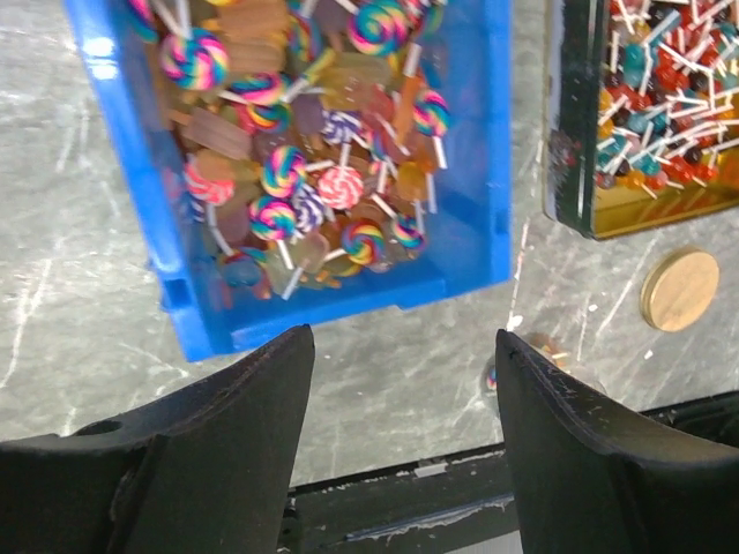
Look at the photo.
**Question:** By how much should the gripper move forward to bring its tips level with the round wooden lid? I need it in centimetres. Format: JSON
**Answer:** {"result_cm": 20.8}

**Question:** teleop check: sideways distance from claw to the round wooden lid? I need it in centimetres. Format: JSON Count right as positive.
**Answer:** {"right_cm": 24.0}

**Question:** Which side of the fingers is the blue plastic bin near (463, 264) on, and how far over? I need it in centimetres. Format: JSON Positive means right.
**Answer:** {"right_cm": 2.7}

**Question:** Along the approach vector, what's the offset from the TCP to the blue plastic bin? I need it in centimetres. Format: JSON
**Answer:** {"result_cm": 9.8}

